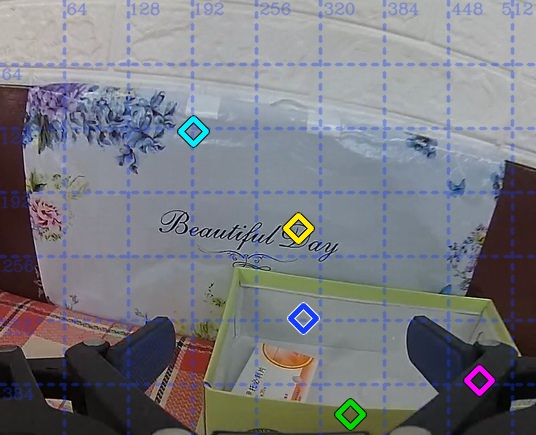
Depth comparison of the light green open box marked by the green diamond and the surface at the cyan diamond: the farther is the surface at the cyan diamond.
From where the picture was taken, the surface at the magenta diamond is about 7.3 cm away.
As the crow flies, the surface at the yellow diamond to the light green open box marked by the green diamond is 18.2 cm.
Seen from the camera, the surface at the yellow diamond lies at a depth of 38.0 cm.
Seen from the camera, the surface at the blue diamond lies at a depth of 41.1 cm.
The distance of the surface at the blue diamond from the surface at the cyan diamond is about 21.8 cm.
